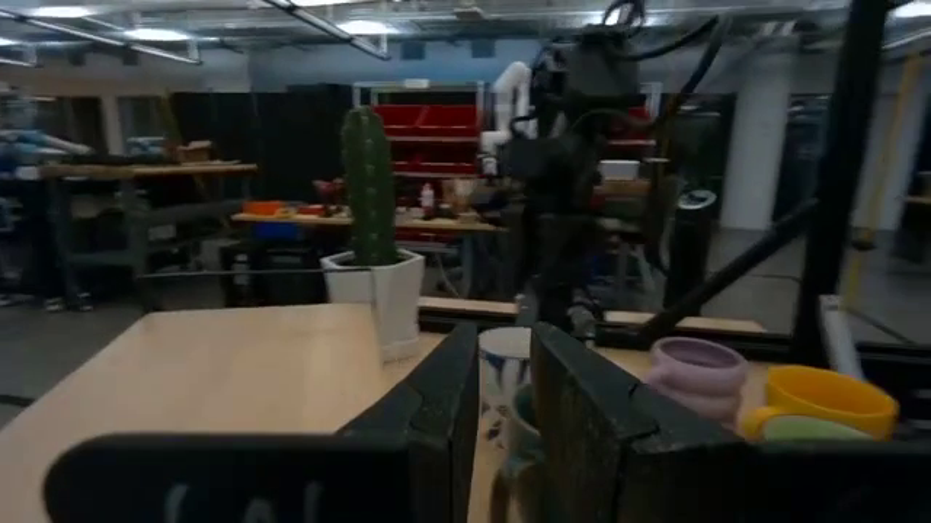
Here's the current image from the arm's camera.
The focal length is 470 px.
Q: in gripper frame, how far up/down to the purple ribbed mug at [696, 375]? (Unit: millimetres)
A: down by 178
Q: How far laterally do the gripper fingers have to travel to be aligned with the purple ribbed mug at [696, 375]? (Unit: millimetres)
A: right by 190
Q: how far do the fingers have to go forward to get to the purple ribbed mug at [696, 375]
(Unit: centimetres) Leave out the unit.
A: 26.2
